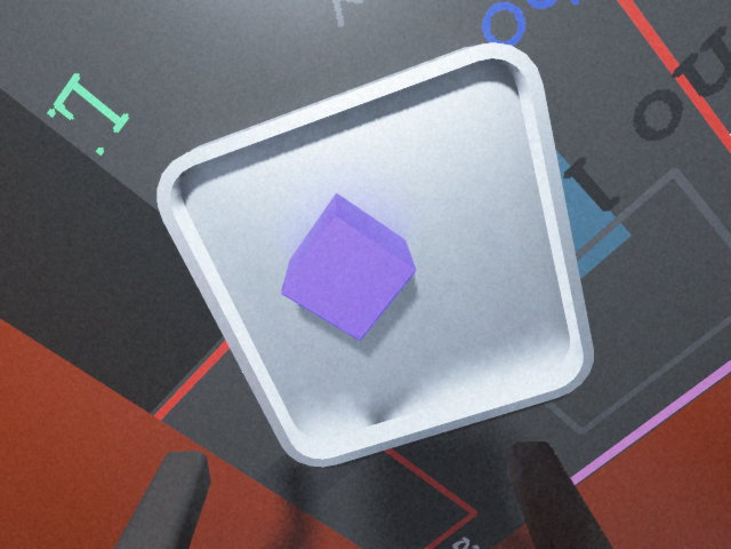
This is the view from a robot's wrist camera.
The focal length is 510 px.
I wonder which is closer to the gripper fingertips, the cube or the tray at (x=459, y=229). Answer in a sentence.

Considering the cube and the tray, the one nearest the gripper tips turns out to be the cube.

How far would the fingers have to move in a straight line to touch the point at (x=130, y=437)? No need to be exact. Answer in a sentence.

The gap between the jaw tips and the point at (x=130, y=437) is about 18 cm.

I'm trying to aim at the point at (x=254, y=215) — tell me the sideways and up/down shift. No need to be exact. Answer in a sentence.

For the TCP to aim directly at the point at (x=254, y=215), the required in-plane correction is 4 cm left and 3 cm up.

